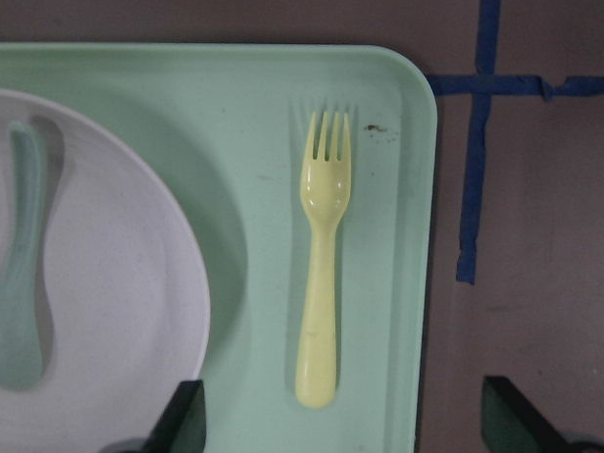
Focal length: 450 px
From the lens, the spot at pixel (602, 120) is about 22.7 cm away.
The range from the camera to the spot at pixel (247, 414) is 26.0 cm.
The spot at pixel (98, 254) appears at a camera distance of 23.7 cm.
Looking through the camera, the spot at pixel (573, 95) is about 22.4 cm away.
